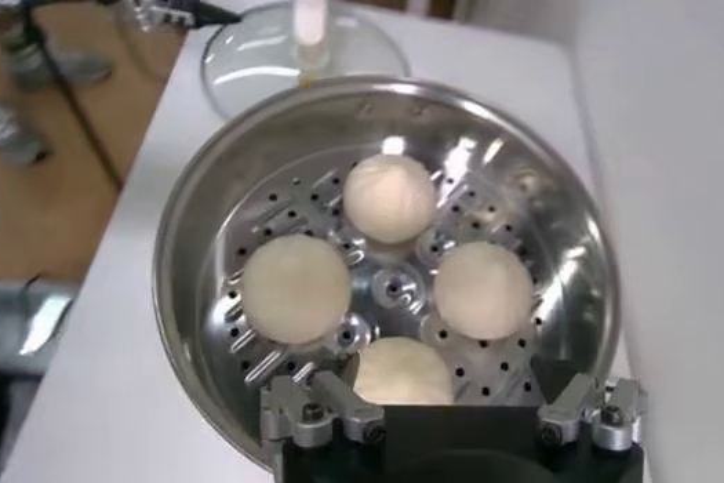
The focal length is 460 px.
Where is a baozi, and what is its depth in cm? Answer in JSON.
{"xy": [294, 286], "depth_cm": 29.4}
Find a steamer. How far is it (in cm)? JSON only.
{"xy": [186, 261], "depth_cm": 29.2}
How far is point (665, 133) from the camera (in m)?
0.52
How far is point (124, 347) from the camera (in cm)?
43.5
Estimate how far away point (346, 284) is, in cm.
31.8
